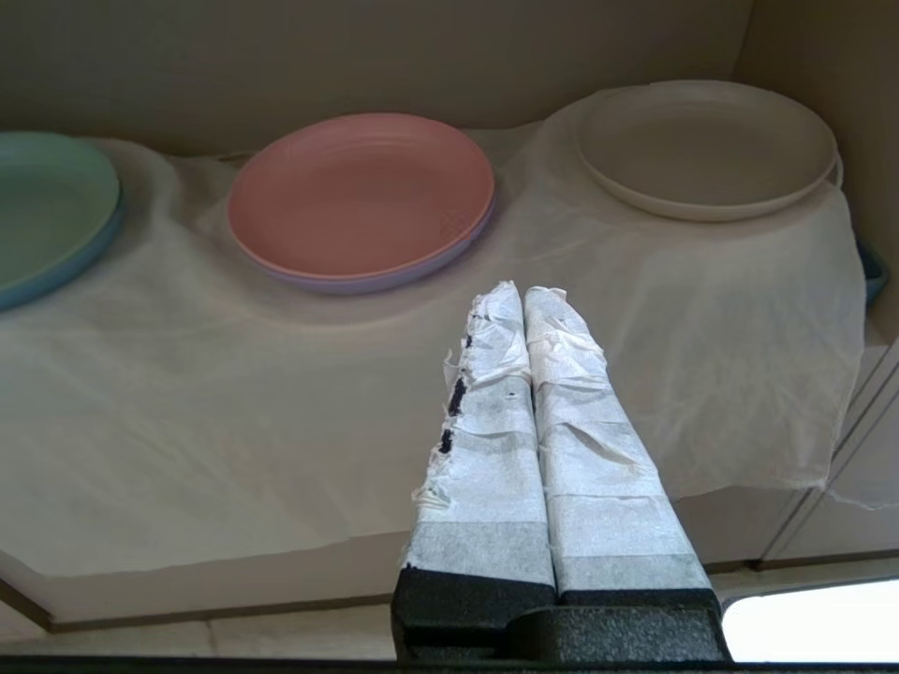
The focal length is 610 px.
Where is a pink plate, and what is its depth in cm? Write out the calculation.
Pixel: (360, 193)
Opposite edges: (236, 241), (490, 163)
Apparent span = sqrt((490 - 236)**2 + (241 - 163)**2) = 266 px
Actual span ~ 19.5 cm
Distance = focal length * actual span / apparent span = 610 * 19.5 / 266 = 44.7 cm
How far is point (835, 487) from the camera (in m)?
0.579
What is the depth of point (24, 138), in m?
0.493
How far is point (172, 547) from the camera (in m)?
0.503
